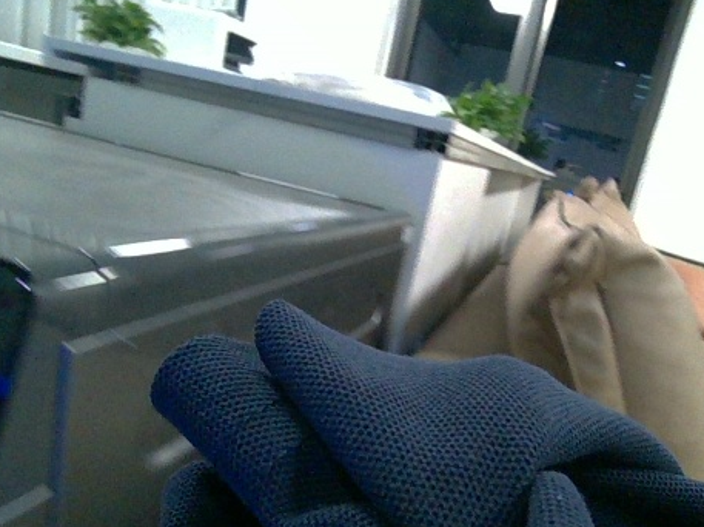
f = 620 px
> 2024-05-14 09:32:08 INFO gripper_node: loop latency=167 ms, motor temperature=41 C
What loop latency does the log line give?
167 ms
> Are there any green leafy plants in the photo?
Yes, there are.
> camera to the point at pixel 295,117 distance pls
Approx. 802 mm.
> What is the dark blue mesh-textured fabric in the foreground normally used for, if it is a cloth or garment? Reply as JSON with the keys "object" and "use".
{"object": "dark blue fabric", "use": "wearing or covering things"}
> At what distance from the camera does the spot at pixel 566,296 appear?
Approx. 488 mm.
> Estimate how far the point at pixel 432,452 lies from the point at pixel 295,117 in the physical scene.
Approx. 765 mm.
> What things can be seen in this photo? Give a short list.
Dark blue fabric, beige fabric, green plants, a grey metallic surface, a white cabinet-like unit, dark windows
